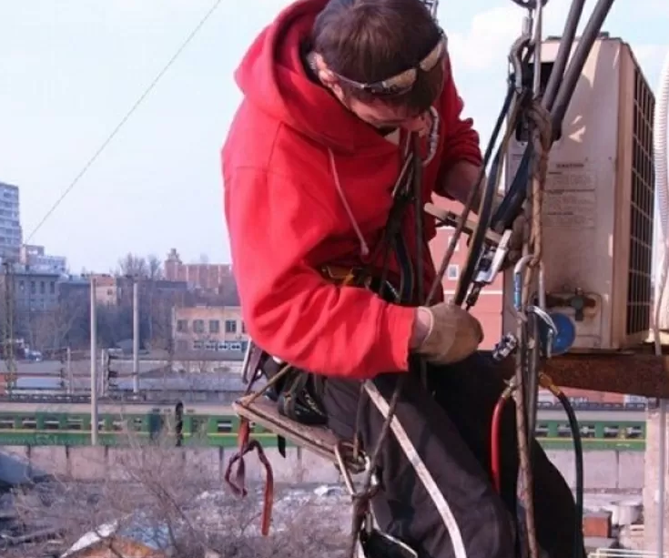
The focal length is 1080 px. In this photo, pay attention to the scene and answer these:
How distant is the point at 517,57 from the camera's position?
1.68 metres

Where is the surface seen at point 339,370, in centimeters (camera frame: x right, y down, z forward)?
(1, 14, 167)

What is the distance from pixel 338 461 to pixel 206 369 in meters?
30.7

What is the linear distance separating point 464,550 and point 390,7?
858mm

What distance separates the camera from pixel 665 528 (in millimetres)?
2090

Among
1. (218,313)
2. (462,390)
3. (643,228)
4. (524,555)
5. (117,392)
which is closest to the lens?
(524,555)

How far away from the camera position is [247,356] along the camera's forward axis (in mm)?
2129

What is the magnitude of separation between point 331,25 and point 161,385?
29184 mm

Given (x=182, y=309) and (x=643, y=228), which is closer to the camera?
(x=643, y=228)

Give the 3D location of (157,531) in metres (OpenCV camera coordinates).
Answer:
(-2.73, 3.87, 16.58)

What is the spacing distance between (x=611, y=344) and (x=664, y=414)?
0.28 meters

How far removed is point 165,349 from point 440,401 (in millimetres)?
34426

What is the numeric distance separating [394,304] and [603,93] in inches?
26.5

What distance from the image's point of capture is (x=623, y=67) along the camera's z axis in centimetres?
210

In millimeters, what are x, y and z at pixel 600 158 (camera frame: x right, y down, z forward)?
(516, -233, 2089)

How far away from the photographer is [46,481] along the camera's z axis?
23149 mm

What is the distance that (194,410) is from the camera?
24.8 m

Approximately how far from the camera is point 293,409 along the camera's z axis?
6.41 feet

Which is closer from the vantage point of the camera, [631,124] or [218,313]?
[631,124]

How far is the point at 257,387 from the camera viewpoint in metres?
2.18

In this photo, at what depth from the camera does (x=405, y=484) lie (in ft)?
5.93

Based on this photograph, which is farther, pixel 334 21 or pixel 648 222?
pixel 648 222

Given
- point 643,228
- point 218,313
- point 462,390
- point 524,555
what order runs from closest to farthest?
point 524,555 < point 462,390 < point 643,228 < point 218,313
